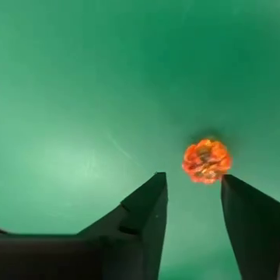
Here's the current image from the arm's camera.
Depth check: which is nearer the camera, the green mat at (37, 92) or point (249, 245)? Answer in a sentence. Depth-wise, of the green mat at (37, 92) and point (249, 245), the nearer is point (249, 245).
How far does the camera sit from the orange trinket at (206, 160)? Measure in m. Answer in a sentence. Measured from the camera, the orange trinket at (206, 160) is 0.105 meters away.
Give me the range from the camera to point (82, 29). Measure in m. Tell me briefly. The camera's distance to point (82, 29) comes out to 0.099 meters.
For this image, determine the depth of point (5, 210). Measure in m. Tell me briefly. Point (5, 210) lies at roughly 0.177 meters from the camera.
Compute the depth difference, point (6, 211) minus point (201, 267). Measure in m. Answer in a sentence. Taking point (201, 267) as the reference, point (6, 211) is farther away by 0.023 meters.
What depth does the camera see point (206, 229) at? Measure in m. Tell me briefly. The distance from the camera to point (206, 229) is 0.135 meters.
What's the range from the camera to point (82, 202)? Measure in m. Tell me briefly. The camera is separated from point (82, 202) by 0.151 meters.
need distance the green mat at (37, 92) to the orange trinket at (206, 160)
Measure in m. Answer in a sentence. As the crow flies, the green mat at (37, 92) to the orange trinket at (206, 160) is 0.081 meters.
